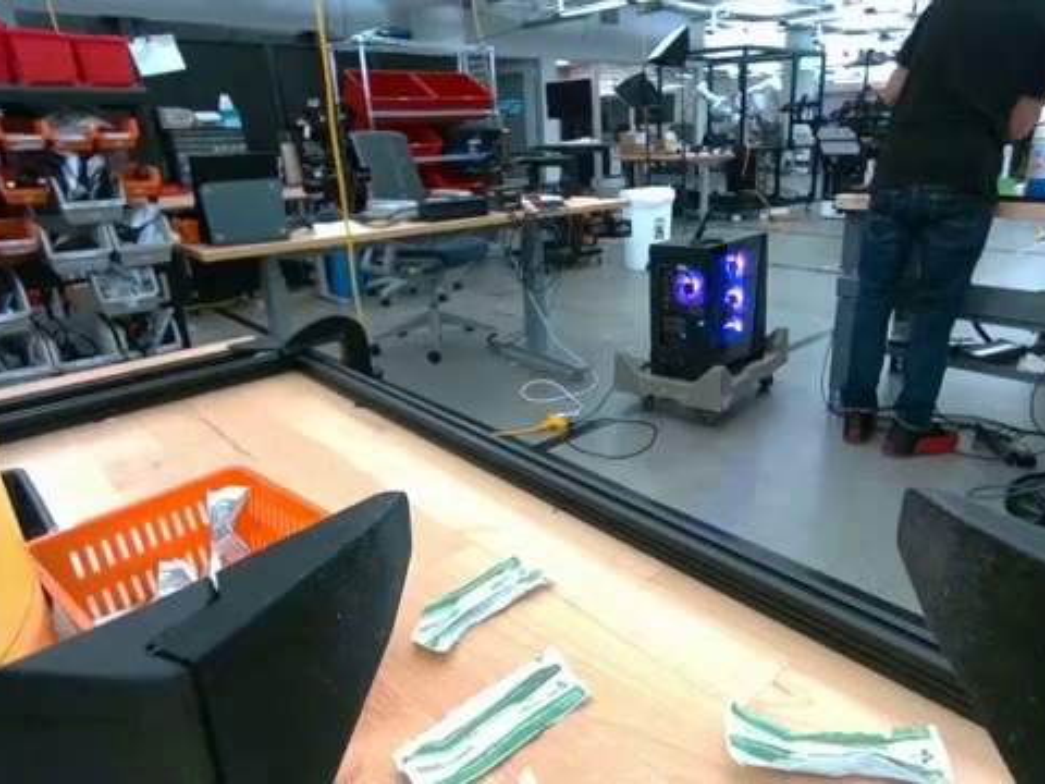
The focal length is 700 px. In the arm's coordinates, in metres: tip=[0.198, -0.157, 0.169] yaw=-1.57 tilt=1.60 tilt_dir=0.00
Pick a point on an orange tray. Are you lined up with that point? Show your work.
Orange tray: at (136, 543)
Where the gripper would land, going straight down: below the picture
Gap right in the picture: about -0.258 m
Gap up in the picture: about 0.230 m
Picture right, in the arm's axes = (cos(yaw), sin(yaw)) = (cos(-1.57), sin(-1.57)) = (0.001, -1.000)
Picture up, in the arm's axes = (-sin(yaw), cos(yaw)) = (1.000, 0.001)
Move = gap right * picture right + gap up * picture up = -0.258 * (0.001, -1.000) + 0.230 * (1.000, 0.001) = (0.230, 0.258) m
Target = tip + move = (0.198, -0.157) + (0.230, 0.258) = (0.428, 0.101) m
Length of the move = sqrt(0.230^2 + 0.258^2) = 0.346 m
Lined up (within 0.02 m)? 0.346 >= 0.02, so no
